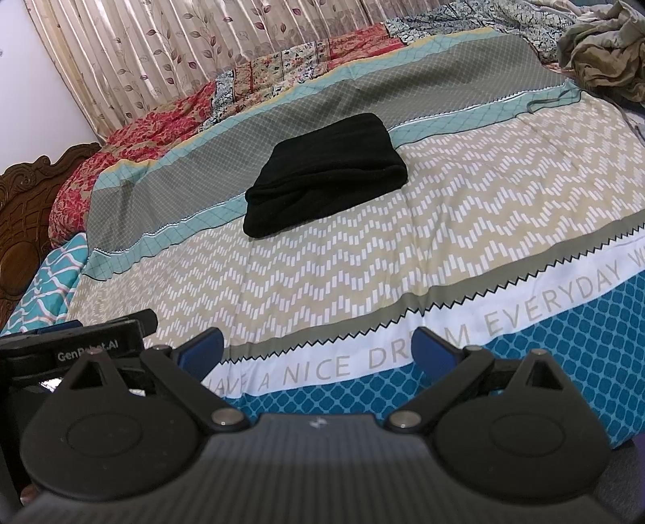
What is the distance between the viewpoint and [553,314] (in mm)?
173

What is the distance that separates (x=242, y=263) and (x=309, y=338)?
190mm

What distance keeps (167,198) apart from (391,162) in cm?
60.4

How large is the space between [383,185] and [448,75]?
39.5 centimetres

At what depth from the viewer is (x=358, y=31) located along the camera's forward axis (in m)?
0.902

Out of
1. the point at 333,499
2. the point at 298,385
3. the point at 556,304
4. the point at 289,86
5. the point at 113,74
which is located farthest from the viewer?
the point at 113,74

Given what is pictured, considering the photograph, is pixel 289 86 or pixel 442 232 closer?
pixel 442 232

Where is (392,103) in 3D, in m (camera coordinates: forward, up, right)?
(0.575, 0.336, 0.161)

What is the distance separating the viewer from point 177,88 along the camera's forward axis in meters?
1.178

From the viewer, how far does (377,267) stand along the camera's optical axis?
0.999 ft

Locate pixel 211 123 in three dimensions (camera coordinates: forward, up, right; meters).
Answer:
(0.864, 0.440, -0.348)

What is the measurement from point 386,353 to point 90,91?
1803 mm

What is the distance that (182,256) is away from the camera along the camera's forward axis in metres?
0.517

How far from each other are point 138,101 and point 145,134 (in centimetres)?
42.1

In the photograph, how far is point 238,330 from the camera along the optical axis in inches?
13.00

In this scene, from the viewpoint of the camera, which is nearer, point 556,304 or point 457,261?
point 556,304

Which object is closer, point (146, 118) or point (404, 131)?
point (404, 131)

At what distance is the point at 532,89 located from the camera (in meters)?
0.404

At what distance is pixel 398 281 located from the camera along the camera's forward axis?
26.9 cm

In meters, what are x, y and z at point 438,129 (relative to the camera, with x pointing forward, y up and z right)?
(0.434, 0.213, 0.197)

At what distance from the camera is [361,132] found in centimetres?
46.6

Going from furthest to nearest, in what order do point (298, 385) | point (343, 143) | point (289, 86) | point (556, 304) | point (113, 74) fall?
point (113, 74), point (289, 86), point (343, 143), point (298, 385), point (556, 304)

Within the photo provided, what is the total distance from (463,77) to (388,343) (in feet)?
2.015
